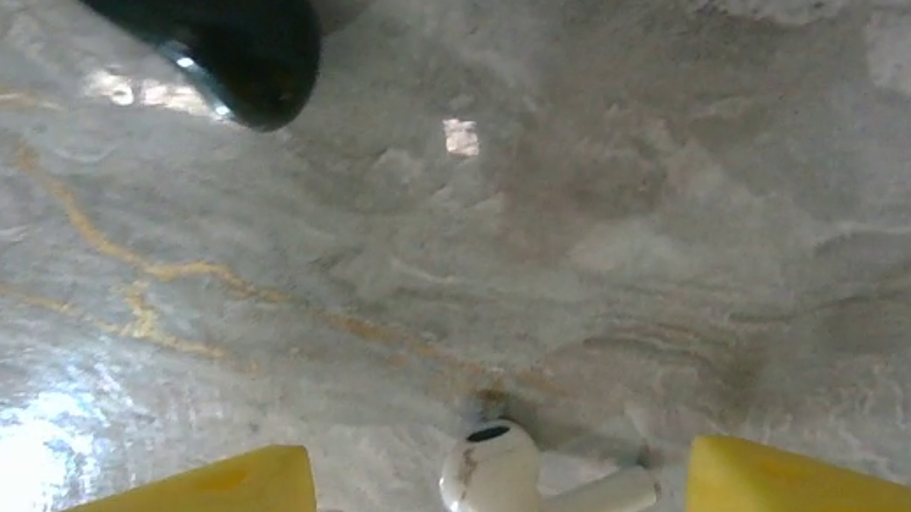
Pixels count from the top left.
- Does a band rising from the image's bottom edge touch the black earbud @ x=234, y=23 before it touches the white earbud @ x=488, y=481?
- no
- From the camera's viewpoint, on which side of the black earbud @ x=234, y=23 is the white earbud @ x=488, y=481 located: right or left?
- right
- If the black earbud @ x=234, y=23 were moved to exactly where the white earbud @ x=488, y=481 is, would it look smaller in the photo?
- yes
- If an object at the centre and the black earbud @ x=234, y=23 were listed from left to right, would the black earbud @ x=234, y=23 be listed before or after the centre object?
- before
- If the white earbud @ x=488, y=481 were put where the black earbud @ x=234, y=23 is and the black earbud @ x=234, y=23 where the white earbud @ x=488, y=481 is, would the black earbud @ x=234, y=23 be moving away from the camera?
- yes
